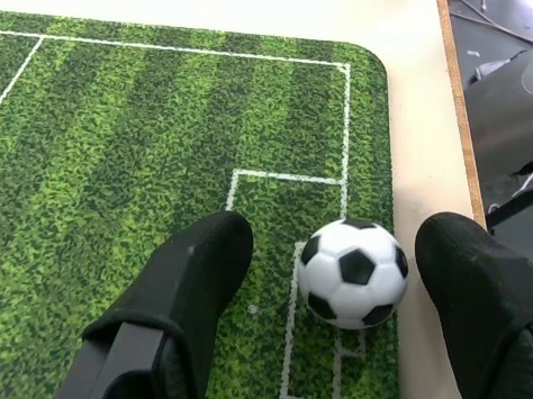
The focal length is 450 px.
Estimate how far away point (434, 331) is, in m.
0.10
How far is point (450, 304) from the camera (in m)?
0.09
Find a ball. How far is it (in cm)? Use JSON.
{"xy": [354, 272], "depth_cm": 9.4}
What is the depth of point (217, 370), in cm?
9.5
